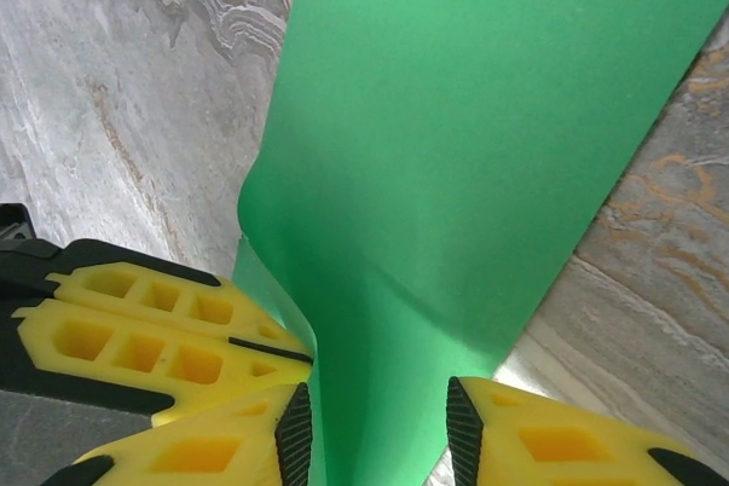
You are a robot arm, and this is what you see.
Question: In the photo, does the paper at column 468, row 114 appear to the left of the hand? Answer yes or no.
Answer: No

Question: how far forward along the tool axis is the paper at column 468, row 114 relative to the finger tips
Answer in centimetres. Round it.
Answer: 3 cm

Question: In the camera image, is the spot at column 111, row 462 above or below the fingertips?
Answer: Below

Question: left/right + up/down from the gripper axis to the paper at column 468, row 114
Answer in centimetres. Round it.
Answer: Right by 2 cm, then up by 5 cm

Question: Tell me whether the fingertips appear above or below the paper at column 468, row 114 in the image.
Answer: Below

